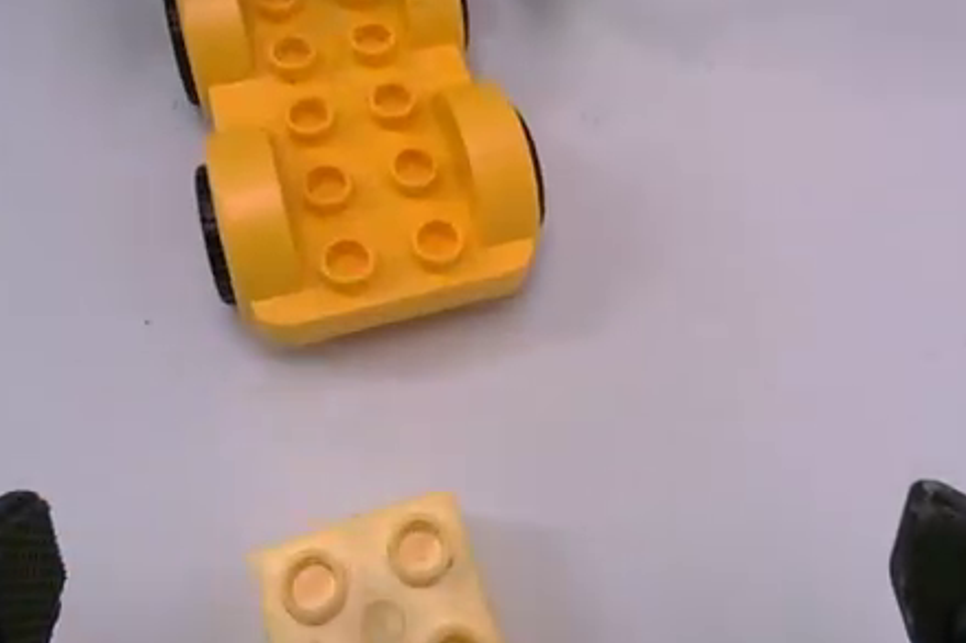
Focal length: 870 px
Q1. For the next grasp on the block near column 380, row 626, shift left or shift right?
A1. Left!

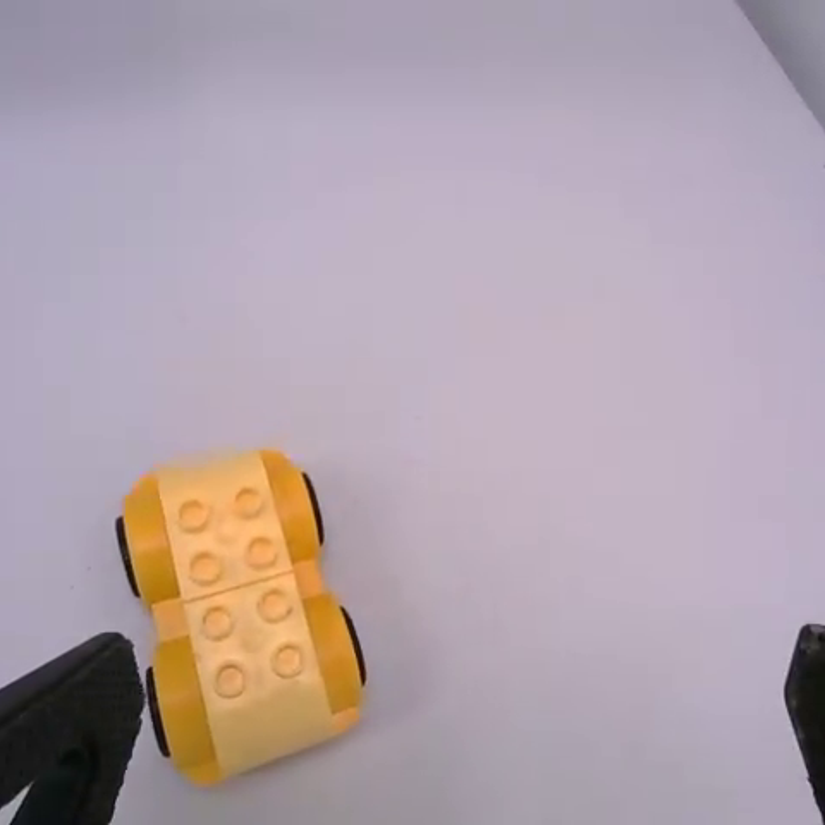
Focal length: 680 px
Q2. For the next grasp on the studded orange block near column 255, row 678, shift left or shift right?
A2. Left!

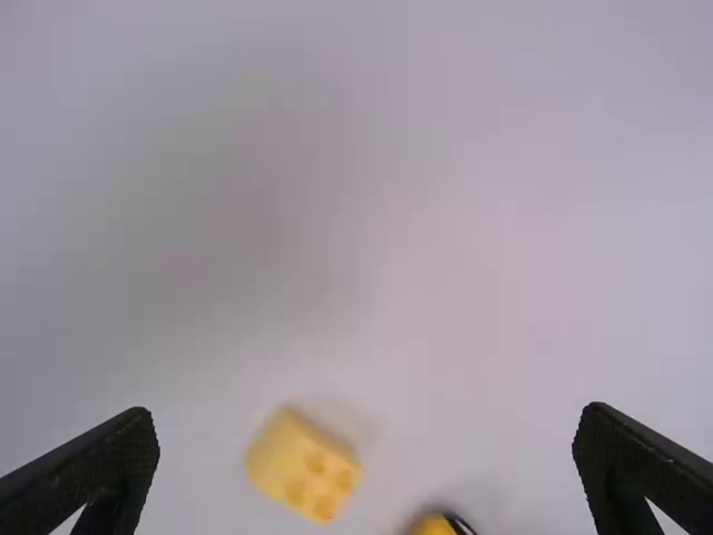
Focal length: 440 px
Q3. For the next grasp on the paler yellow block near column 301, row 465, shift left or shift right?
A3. Left!

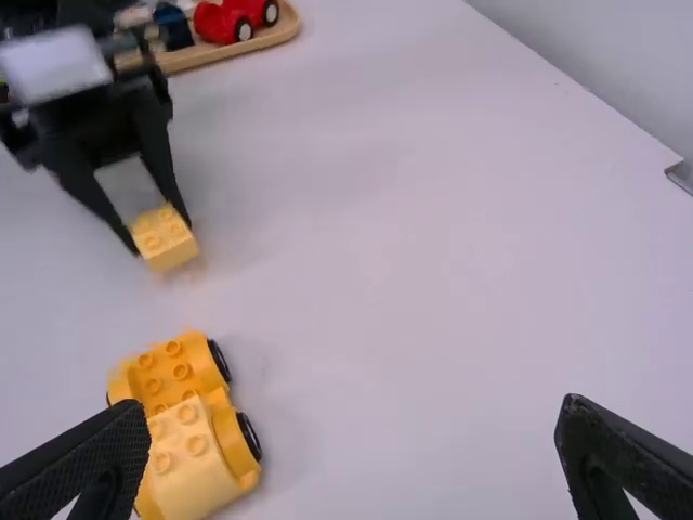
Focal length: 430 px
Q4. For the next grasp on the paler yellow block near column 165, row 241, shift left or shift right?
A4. Left!

